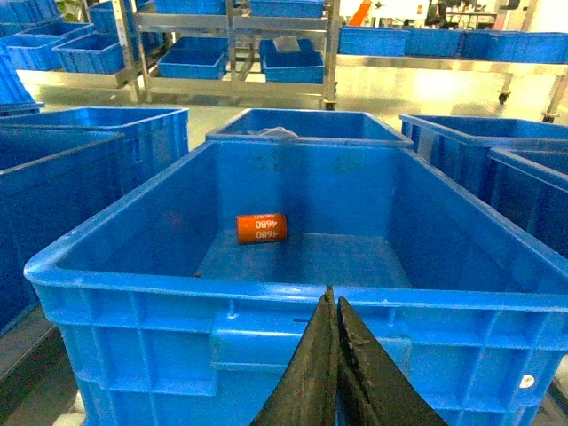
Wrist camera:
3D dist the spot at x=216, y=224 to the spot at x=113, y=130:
0.27m
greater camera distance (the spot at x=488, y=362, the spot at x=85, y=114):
The spot at x=85, y=114
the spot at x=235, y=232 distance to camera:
0.61m
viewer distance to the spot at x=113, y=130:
0.65m
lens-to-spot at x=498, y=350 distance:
0.20m
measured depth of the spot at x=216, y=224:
0.60m
